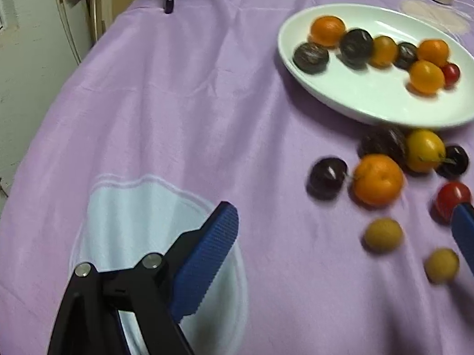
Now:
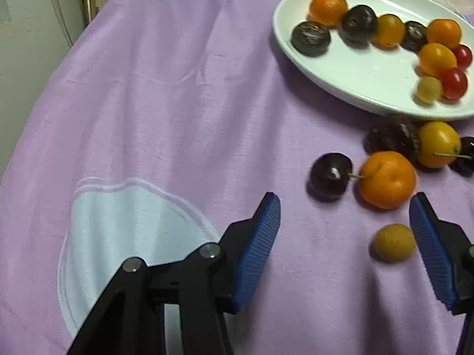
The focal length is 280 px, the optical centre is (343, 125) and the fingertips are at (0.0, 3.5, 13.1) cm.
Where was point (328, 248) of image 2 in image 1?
[325, 240]
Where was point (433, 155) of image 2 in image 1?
[419, 159]
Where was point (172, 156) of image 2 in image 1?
[185, 159]
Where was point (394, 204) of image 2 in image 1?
[383, 201]
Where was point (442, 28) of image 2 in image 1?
[431, 48]
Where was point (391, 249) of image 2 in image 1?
[380, 240]
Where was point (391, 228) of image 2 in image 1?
[380, 222]
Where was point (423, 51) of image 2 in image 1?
[413, 69]
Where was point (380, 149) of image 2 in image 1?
[371, 152]
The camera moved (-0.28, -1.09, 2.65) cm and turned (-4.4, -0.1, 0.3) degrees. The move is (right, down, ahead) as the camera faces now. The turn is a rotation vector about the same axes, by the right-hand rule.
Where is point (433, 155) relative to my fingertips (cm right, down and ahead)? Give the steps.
Match in image 1: (419, 159)
Lens distortion: small
Without the rotation = (419, 159) rotated by (4.4, 0.1, -0.3) degrees = (419, 137)
Parallax in y = 137 - 155 = -18 px
Pixels from centre = 137 - 125 = 12 px
Depth = (focal length * move down - pixels from centre * move ahead) / parallax = (280 * (-1.09) - 12 * 2.65) / (-18) = (-305.2 - 31.8) / (-18) = -337 / (-18) = 18.7 cm
Right of the camera: about 6.3 cm
Down from the camera: about 2.1 cm
Offset = (right, down, depth) - fingertips = (6.3, 2.1, 18.7) - (0.0, 3.5, 13.1) = (6.3, -1.4, 5.6) cm
Is that point where the fingertips would close? no
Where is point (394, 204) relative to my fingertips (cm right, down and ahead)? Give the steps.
Match in image 1: (383, 201)
Lens distortion: small
Without the rotation = (383, 201) rotated by (4.4, 0.1, -0.3) degrees = (383, 178)
Parallax in y = 178 - 204 = -26 px
Pixels from centre = 178 - 125 = 53 px
Depth = (focal length * move down - pixels from centre * move ahead) / parallax = (280 * (-1.09) - 53 * 2.65) / (-26) = (-305.2 - 140.45) / (-26) = -445.65 / (-26) = 17.1 cm
Right of the camera: about 3.3 cm
Down from the camera: about 5.0 cm
Offset = (right, down, depth) - fingertips = (3.3, 5.0, 17.1) - (0.0, 3.5, 13.1) = (3.3, 1.5, 4.0) cm
Is that point where the fingertips would close? no
